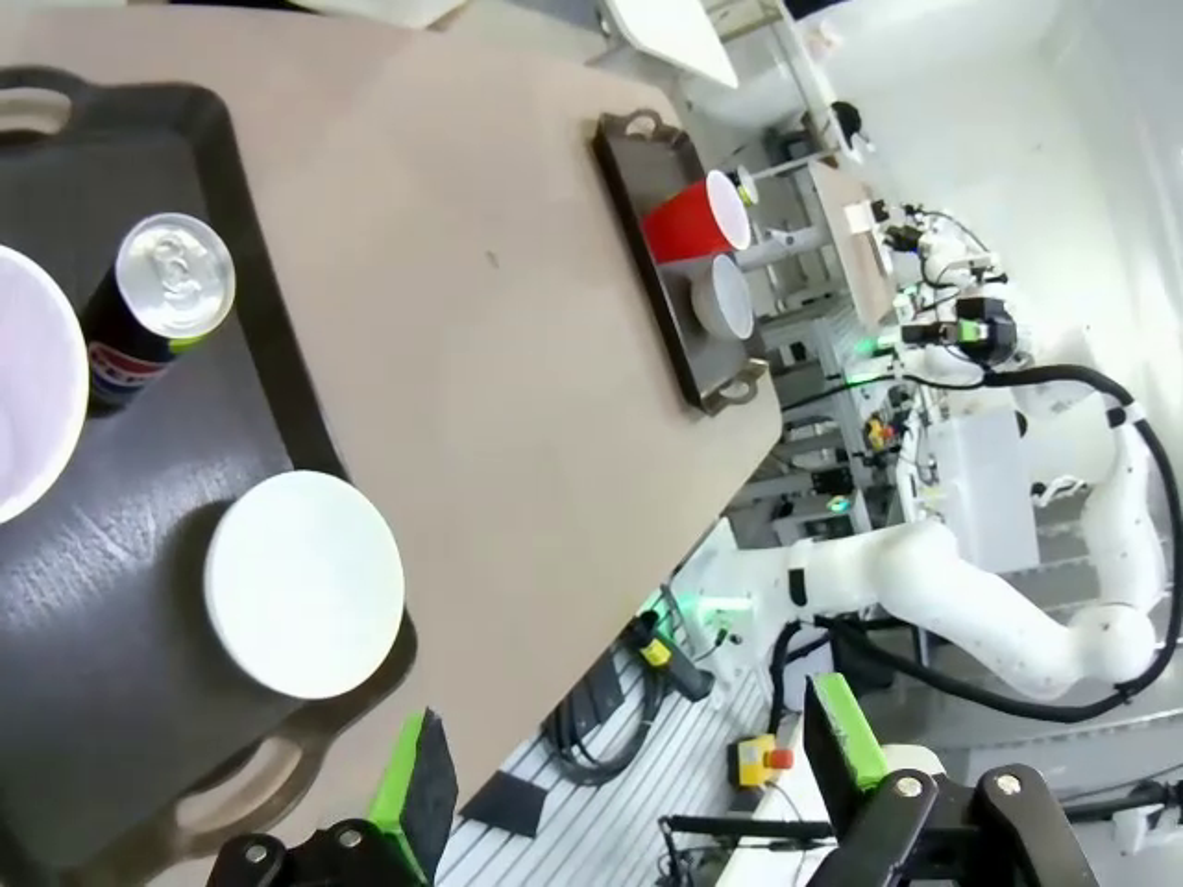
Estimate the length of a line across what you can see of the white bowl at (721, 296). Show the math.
Real size ≈ 9.7 cm
Edge pixels: (710, 264), (734, 338)
Size in the image = √((734 − 710)² + (338 − 264)²) = 78 px
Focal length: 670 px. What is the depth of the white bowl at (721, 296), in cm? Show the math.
Depth = focal length × real size / size in the image = 670 × 9.7 / 78 = 83.3 cm
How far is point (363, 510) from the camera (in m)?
0.339
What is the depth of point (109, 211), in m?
0.284
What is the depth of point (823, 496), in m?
2.624
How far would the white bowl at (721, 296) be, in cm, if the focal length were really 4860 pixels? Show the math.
Depth = focal length × real size / size in the image = 4860 × 9.7 / 78 = 604.4 cm
